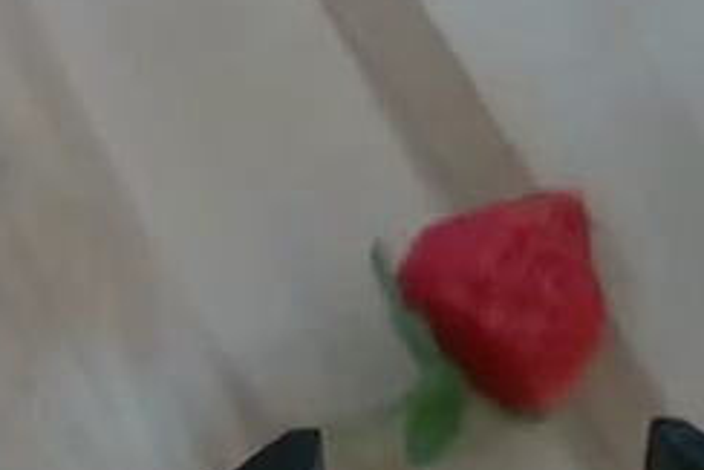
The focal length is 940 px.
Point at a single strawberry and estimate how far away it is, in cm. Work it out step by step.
Location: (506, 301)
Edge pixels: (474, 211), (512, 412)
Span in pixels = √((512 - 474)² + (412 - 211)²) = 205 px
Physical span ≈ 3.0 cm
Distance from the camera = focal length × physical span / span in pixels = 940 × 3.0 / 205 = 13.8 cm
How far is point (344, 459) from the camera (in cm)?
15.8
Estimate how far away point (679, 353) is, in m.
0.155
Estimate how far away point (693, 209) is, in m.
0.155
